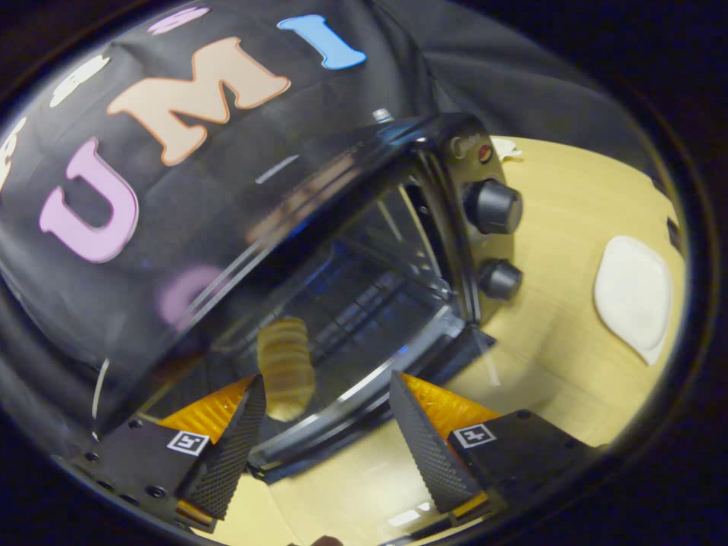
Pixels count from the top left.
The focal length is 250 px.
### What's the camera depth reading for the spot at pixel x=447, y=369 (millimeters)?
171

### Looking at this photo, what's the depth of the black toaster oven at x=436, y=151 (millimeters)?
87

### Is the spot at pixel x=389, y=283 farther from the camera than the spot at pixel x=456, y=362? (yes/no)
Yes

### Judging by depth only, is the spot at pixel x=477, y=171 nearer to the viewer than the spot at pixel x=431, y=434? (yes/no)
No

